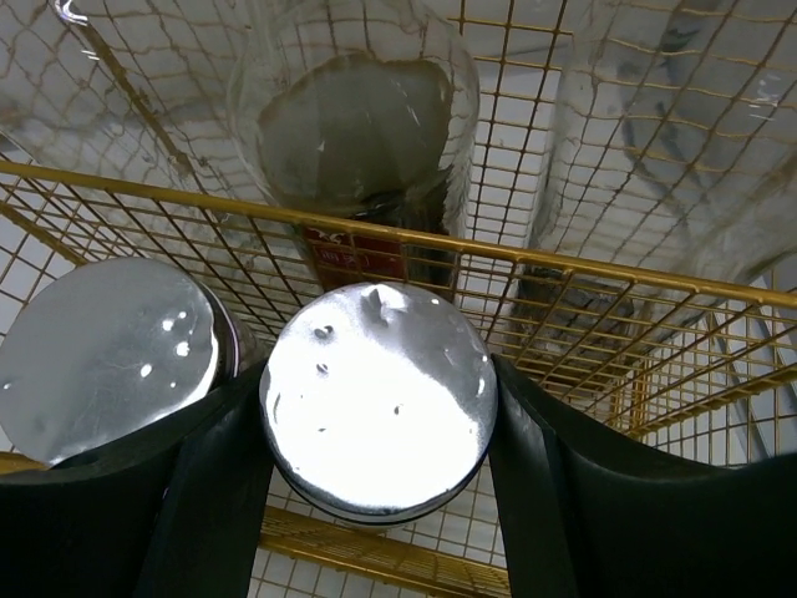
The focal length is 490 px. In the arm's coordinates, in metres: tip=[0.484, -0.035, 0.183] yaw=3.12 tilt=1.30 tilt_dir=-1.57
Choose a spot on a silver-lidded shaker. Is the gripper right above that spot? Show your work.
Silver-lidded shaker: at (376, 399)
Where the gripper would land: (383, 366)
Gap right in the picture ≈ 0.002 m
Gap up in the picture ≈ -0.018 m
Picture right, in the arm's axes = (cos(yaw), sin(yaw)) = (cos(3.12), sin(3.12)) = (-1.000, 0.022)
Picture up, in the arm's axes = (-sin(yaw), cos(yaw)) = (-0.022, -1.000)
Move = gap right * picture right + gap up * picture up = 0.002 * (-1.000, 0.022) + (-0.018) * (-0.022, -1.000) = (-0.002, 0.018) m
Target = tip + move = (0.484, -0.035) + (-0.002, 0.018) = (0.482, -0.017) m
Length of the move = sqrt((-0.002)^2 + 0.018^2) = 0.018 m
Lined up (within 0.02 m)? 0.018 < 0.02, so yes
